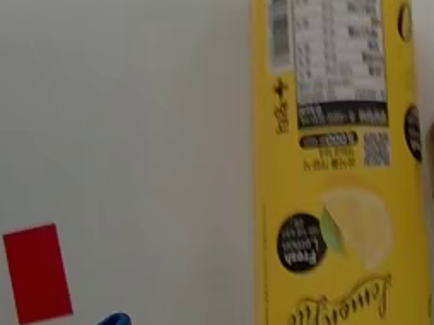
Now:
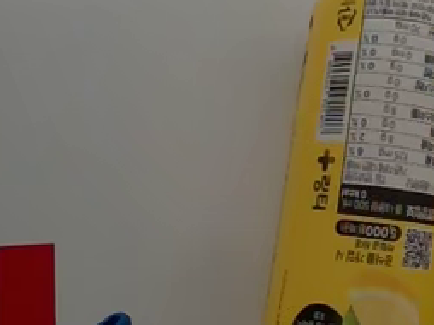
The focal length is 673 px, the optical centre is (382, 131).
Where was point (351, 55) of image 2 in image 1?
out of view
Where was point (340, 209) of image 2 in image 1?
[300, 127]
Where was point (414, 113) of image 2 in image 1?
[350, 32]
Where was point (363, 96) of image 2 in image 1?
[302, 26]
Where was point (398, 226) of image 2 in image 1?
[355, 132]
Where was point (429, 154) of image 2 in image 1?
[371, 65]
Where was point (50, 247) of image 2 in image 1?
[52, 227]
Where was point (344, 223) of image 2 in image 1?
[306, 138]
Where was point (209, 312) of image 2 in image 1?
[208, 262]
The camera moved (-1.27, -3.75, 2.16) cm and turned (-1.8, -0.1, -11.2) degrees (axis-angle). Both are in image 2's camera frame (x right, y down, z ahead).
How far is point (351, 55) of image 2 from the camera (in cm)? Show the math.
Match in image 1: out of view, so can't triangulate
Depth ≈ 21.4 cm
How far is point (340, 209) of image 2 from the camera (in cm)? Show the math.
Match in image 1: (300, 127)
Lens distortion: small
Without the rotation = (300, 127) rotated by (1.8, 0.1, 11.2) degrees = (306, 90)
Parallax in y = 90 - 209 = -119 px
Pixels from centre = 90 - 131 = -41 px
Depth = (focal length · move down - pixels from centre · move ahead) / parallax = (673 · (-3.75) - (-41) · 2.16) / (-119) = (-2523.75 - (-88.56)) / (-119) = -2435.19 / (-119) = 20.5 cm
